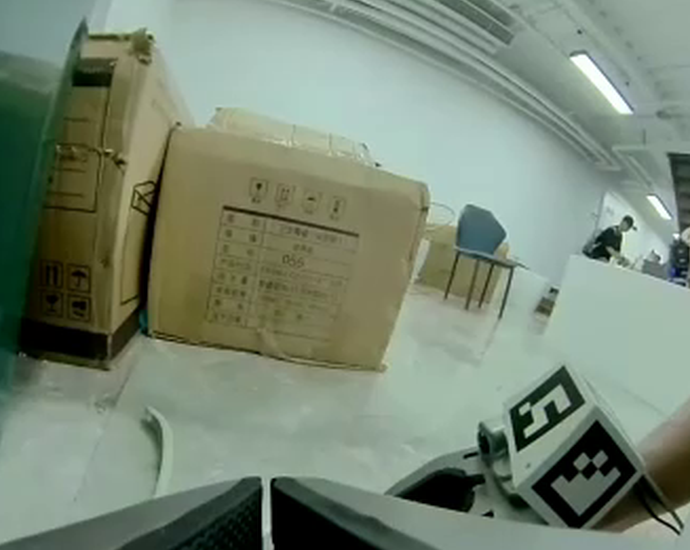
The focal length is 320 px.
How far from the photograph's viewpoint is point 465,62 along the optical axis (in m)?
3.283

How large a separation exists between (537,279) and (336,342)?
167.22 inches

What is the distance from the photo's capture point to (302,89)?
2945 mm

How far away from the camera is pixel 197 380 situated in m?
0.499

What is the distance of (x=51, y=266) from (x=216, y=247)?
0.999 feet

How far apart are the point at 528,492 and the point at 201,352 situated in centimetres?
60.9

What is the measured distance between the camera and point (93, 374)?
1.330 feet

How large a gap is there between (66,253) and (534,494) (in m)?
0.606

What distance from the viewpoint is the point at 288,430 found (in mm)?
443

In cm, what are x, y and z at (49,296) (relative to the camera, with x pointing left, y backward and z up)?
(47.1, -37.7, -1.7)

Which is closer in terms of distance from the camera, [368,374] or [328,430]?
[328,430]

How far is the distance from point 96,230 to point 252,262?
30.0 cm

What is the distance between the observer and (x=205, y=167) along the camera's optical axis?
1.847 ft

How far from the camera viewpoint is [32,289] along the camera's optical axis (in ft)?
1.195

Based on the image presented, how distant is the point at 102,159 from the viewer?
14.89 inches

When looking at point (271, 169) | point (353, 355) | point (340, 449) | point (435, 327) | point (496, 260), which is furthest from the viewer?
point (496, 260)

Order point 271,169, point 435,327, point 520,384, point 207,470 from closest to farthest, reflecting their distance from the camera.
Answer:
point 207,470 < point 271,169 < point 520,384 < point 435,327

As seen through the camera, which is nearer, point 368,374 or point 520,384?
point 368,374

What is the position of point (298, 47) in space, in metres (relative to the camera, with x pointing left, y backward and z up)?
(0.336, -2.841, 2.220)

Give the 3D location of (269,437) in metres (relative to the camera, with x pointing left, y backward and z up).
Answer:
(0.103, -0.414, -0.235)

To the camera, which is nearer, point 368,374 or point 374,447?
point 374,447

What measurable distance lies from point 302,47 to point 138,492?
3.590 m

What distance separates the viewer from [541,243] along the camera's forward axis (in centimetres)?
451.2
